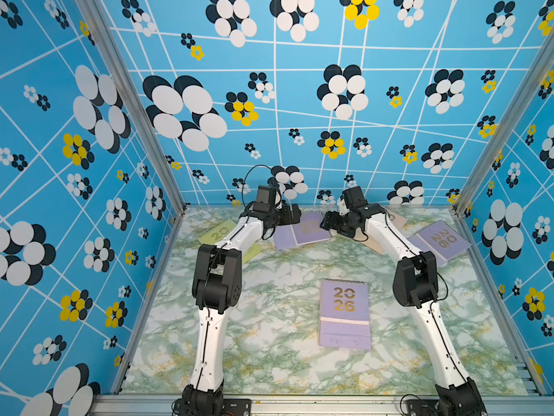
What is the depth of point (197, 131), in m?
1.001
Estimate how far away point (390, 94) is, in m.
0.912
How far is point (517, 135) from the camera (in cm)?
93.9
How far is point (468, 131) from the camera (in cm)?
100.0
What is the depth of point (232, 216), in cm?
120.4
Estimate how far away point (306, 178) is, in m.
1.164
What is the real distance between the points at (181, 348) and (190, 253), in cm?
35.0
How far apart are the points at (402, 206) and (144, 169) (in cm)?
101.4
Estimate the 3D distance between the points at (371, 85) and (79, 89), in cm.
78.3
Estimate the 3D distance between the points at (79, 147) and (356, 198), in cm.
74.6
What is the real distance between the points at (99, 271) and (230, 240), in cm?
41.1
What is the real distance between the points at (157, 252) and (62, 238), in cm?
44.7
